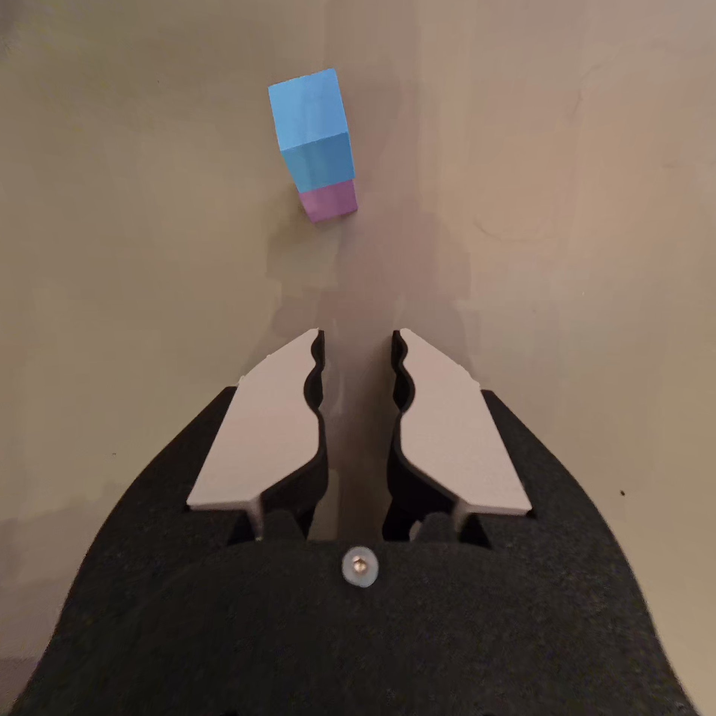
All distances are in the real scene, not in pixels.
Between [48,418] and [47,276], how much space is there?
7.9 centimetres

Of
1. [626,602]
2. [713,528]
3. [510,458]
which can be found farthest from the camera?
[713,528]

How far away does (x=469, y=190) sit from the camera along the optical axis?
0.15 m

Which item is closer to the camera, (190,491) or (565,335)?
(190,491)

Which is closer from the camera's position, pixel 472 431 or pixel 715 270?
pixel 472 431

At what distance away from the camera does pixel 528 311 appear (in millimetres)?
141

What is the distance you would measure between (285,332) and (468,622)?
5.17 inches

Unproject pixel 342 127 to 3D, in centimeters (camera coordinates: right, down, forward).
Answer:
(-0.5, -7.9, 10.4)

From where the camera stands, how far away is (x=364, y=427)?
0.475 feet

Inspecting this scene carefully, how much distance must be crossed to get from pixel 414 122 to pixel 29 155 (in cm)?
22.0

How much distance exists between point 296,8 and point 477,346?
207mm

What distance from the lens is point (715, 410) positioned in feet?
0.42

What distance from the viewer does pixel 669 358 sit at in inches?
5.23

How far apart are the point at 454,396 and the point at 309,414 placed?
4.3 cm

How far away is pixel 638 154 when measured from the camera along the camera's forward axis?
0.463ft

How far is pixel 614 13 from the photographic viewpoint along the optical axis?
0.15 meters

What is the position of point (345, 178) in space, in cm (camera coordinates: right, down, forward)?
(-0.5, -7.5, 12.7)

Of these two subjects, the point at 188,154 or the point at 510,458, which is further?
the point at 188,154

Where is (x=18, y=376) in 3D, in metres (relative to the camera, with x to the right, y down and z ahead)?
(-0.185, 0.010, 0.165)

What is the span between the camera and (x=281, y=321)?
15.3 centimetres

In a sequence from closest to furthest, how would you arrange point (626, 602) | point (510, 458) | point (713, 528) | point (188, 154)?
point (626, 602) → point (510, 458) → point (713, 528) → point (188, 154)

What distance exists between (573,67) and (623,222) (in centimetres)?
8.1

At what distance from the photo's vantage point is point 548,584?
0.05 m
